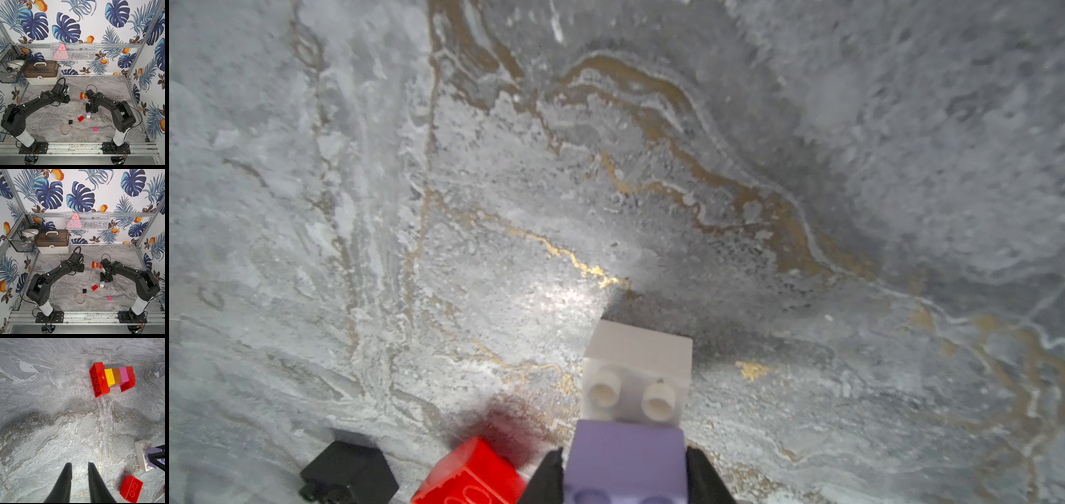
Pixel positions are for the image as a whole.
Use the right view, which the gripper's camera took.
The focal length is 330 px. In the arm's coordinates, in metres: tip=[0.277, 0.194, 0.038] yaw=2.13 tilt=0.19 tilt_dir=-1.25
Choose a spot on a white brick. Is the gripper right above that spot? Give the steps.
White brick: pixel (636, 367)
Where the gripper would land: (629, 470)
Error right in the picture ≈ -0.001 m
Error up in the picture ≈ 0.025 m
Picture right, in the arm's axes = (cos(yaw), sin(yaw)) = (cos(2.13), sin(2.13)) = (-0.531, 0.848)
Picture up, in the arm's axes = (-sin(yaw), cos(yaw)) = (-0.848, -0.531)
Move = error right * picture right + error up * picture up = -0.001 * (-0.531, 0.848) + 0.025 * (-0.848, -0.531) = (-0.021, -0.014) m
Target = tip + move = (0.277, 0.194) + (-0.021, -0.014) = (0.256, 0.180) m
Distance to move = sqrt((-0.021)^2 + (-0.014)^2) = 0.025 m
Lined up (within 0.02 m)? 0.025 >= 0.02, so no
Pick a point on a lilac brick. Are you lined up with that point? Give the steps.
Lilac brick: pixel (624, 495)
Where the gripper would land: (629, 470)
Error right in the picture ≈ 0.001 m
Error up in the picture ≈ 0.009 m (measured in the arm's xy plane; from this camera angle, the point appears below the landing spot)
Picture right, in the arm's axes = (cos(yaw), sin(yaw)) = (cos(2.13), sin(2.13)) = (-0.531, 0.848)
Picture up, in the arm's axes = (-sin(yaw), cos(yaw)) = (-0.848, -0.531)
Move = error right * picture right + error up * picture up = 0.001 * (-0.531, 0.848) + 0.009 * (-0.848, -0.531) = (-0.008, -0.004) m
Target = tip + move = (0.277, 0.194) + (-0.008, -0.004) = (0.269, 0.190) m
Distance to move = sqrt((-0.008)^2 + (-0.004)^2) = 0.009 m
Lined up (within 0.02 m)? 0.009 < 0.02, so yes
